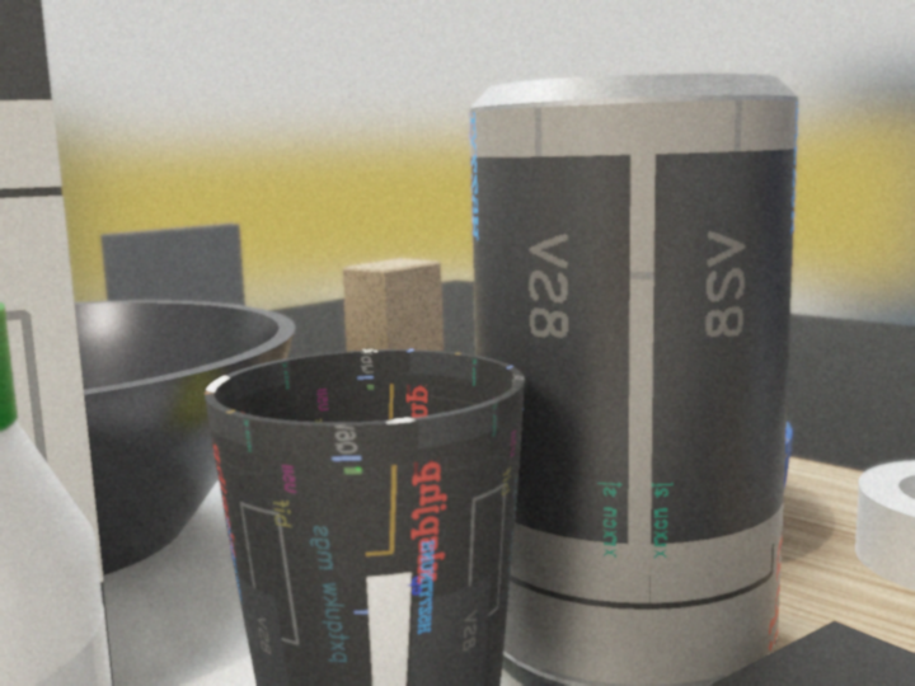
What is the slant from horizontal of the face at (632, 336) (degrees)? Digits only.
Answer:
90
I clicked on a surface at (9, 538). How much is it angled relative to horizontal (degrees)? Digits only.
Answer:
64
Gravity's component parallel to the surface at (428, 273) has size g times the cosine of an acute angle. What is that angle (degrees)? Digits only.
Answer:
0
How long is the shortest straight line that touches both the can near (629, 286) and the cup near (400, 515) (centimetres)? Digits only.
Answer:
0.6
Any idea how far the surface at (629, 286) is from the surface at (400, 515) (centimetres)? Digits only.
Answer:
6.0
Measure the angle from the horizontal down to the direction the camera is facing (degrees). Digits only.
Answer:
11
